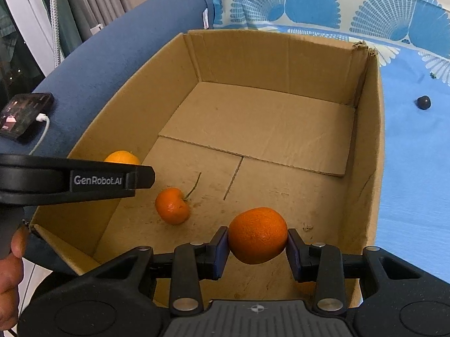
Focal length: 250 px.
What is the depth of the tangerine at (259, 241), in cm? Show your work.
Actual size ≈ 2.9 cm
Edges: (248, 210), (267, 261)
Size in the image = √((267 - 248)² + (261 - 210)²) = 54 px
Distance = focal length × actual size / size in the image = 250 × 2.9 / 54 = 13.4 cm
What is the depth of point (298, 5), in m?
0.470
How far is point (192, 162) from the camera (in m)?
0.311
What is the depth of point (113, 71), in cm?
30.4
